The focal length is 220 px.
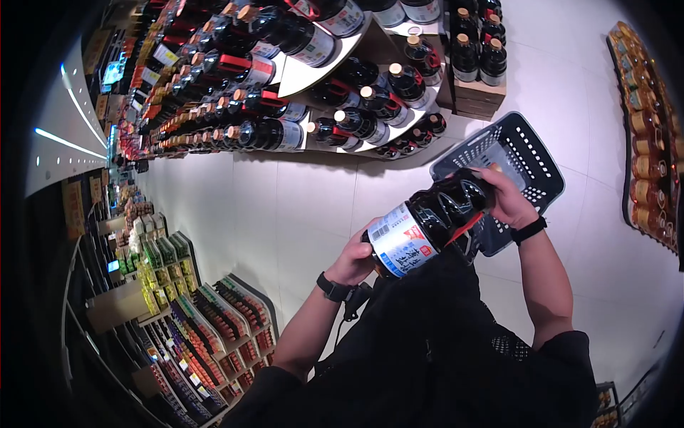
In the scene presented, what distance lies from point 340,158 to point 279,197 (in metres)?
0.73

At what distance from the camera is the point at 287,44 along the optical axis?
342 millimetres

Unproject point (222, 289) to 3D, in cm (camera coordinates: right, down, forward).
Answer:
(-179.8, 88.0, 238.8)

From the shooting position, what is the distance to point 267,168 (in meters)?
1.98

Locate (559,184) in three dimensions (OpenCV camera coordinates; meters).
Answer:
(0.789, -0.146, 0.600)

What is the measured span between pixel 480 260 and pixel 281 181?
1767mm

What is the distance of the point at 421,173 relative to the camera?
132.2 centimetres

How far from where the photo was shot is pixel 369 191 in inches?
59.68

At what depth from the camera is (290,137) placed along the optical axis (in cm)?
63.8

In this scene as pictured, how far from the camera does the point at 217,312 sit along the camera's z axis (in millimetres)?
1936

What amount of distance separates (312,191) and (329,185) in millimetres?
174

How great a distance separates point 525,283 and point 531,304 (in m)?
0.05

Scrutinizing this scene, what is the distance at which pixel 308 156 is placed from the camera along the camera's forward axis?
1.69 metres

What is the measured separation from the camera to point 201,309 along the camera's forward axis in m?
1.92

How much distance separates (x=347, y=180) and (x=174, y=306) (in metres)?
2.57

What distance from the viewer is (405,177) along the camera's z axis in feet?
4.55

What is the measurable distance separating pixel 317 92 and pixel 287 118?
129mm

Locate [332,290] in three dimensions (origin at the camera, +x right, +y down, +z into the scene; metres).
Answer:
(-0.051, 0.128, 0.393)
